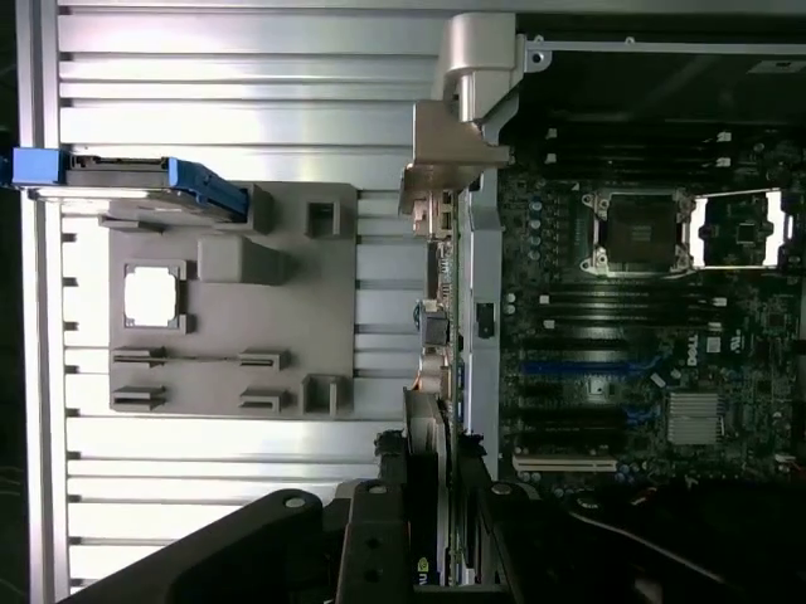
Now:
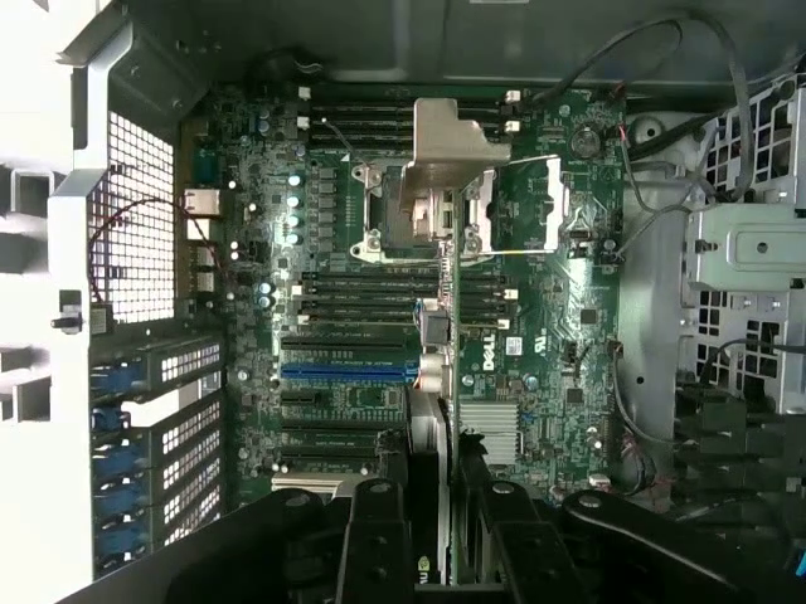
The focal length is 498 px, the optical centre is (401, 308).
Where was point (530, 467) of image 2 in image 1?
[726, 447]
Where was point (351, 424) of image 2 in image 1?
[578, 412]
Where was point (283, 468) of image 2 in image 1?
[525, 450]
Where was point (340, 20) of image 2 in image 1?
[625, 82]
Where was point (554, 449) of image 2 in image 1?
[746, 431]
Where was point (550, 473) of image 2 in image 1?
[743, 452]
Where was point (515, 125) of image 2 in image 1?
[727, 161]
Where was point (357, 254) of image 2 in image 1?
[585, 268]
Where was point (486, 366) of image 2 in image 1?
[690, 362]
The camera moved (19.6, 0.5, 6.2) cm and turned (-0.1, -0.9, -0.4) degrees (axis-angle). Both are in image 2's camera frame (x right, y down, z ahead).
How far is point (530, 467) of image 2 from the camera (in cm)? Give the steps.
Match in image 1: (726, 447)
Lens distortion: small
With the camera's turn undone = (726, 447) rotated by (0.1, 0.9, 0.4) degrees = (736, 450)
Disparity in x = 736 - 530 = 206 px
Pixels from centre = 736 - 401 = 335 px
Depth = (focal length * move right - pixels from centre * move ahead) / disparity = (498 * 19.6 - 335 * 6.2) / 206 = (9760.8 - 2077) / 206 = 7683.8 / 206 = 37.3 cm
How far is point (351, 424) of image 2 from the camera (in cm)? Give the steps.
Match in image 1: (578, 412)
Lens distortion: small
With the camera's turn undone = (578, 412) rotated by (0.1, 0.9, 0.4) degrees = (586, 413)
Disparity in x = 586 - 351 = 235 px
Pixels from centre = 586 - 401 = 185 px
Depth = (focal length * move right - pixels from centre * move ahead) / disparity = (498 * 19.6 - 185 * 6.2) / 235 = (9760.8 - 1147) / 235 = 8613.8 / 235 = 36.7 cm
